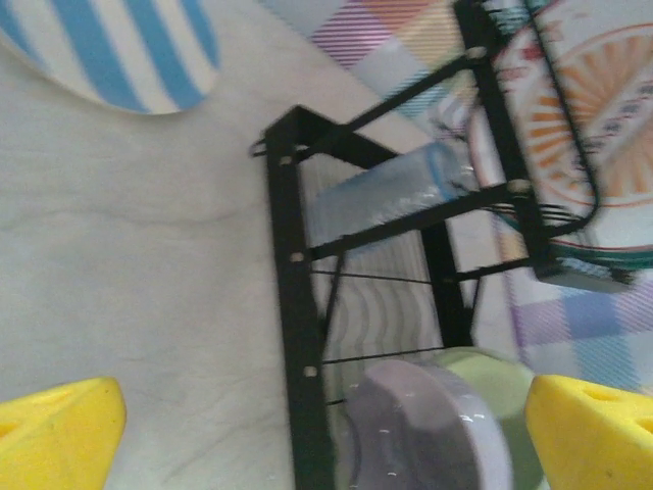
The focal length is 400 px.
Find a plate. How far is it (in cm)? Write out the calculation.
Pixel: (141, 56)
Opposite edges: (20, 57), (217, 57)
Size in the image = 217 - 20 = 197 px
Real size: about 17.7 cm
Depth = focal length * real size / size in the image = 400 * 17.7 / 197 = 35.9 cm
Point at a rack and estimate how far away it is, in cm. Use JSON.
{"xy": [302, 135], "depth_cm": 41.1}
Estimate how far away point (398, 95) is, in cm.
29.5
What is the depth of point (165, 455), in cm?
27.9
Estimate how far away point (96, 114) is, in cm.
31.7
